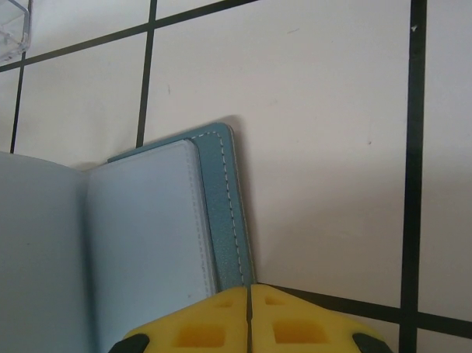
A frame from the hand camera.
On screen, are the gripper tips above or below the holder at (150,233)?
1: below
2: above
1

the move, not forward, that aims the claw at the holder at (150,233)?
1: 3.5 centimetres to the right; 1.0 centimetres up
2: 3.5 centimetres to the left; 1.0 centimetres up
2

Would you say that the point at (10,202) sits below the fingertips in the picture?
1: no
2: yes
1

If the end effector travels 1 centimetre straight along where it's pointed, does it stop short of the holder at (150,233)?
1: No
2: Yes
2

